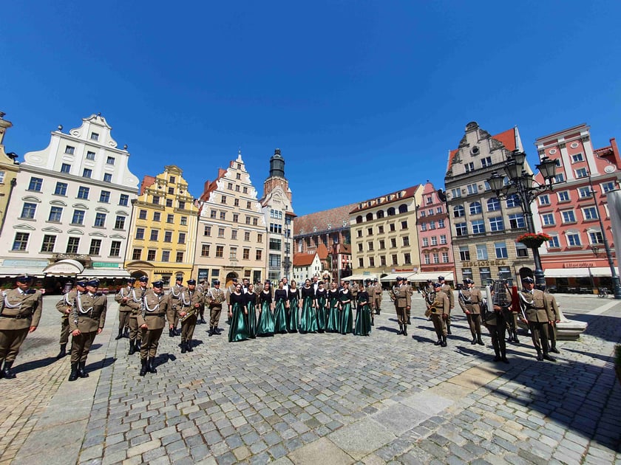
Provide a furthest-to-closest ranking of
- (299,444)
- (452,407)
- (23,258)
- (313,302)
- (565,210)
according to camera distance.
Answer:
(565,210), (23,258), (313,302), (452,407), (299,444)

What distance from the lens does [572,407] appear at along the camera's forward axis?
395cm

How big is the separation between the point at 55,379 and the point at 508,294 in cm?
1078

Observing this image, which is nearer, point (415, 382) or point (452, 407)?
point (452, 407)

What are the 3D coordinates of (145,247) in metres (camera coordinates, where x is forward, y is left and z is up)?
(31.86, 20.56, -1.89)

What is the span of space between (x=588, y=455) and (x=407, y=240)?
40.2 meters

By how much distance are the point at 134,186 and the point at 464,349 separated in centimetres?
3801

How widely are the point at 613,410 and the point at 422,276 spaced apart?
3494 cm

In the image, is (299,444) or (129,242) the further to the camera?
(129,242)

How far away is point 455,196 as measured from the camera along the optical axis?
38.2m

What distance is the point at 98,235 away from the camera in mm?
29469

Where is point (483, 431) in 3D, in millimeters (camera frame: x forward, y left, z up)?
(3383, -2290, -2632)

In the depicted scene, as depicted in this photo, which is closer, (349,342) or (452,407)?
(452,407)

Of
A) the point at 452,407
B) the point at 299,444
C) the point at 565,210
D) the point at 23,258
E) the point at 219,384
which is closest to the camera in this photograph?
the point at 299,444

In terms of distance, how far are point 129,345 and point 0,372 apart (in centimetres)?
314

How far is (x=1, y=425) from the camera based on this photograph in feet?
11.7

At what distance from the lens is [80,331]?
5414 millimetres

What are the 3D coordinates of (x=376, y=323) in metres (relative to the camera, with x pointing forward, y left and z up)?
(12.23, -3.16, -4.36)

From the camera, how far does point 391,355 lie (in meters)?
6.92

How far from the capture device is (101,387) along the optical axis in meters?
4.91

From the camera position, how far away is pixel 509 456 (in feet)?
9.52

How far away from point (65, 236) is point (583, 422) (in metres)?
39.0

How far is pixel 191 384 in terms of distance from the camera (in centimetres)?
504
